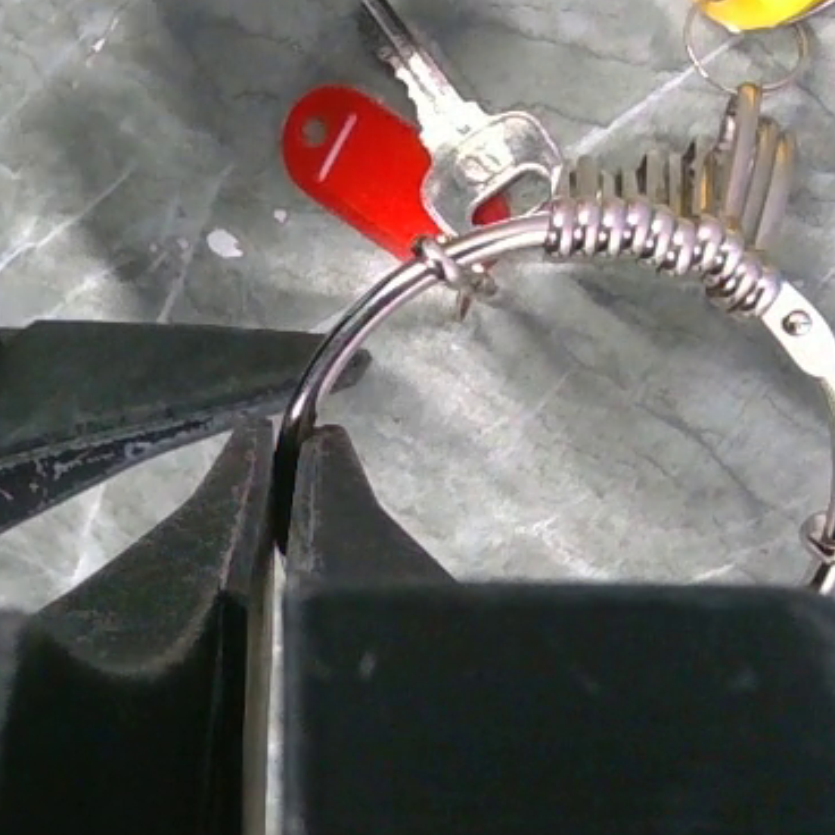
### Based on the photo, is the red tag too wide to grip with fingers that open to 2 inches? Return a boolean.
false

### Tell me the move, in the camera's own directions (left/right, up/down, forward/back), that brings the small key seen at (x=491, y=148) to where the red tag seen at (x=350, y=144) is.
1.0 inches to the left, 0.1 inches up, 0.5 inches forward

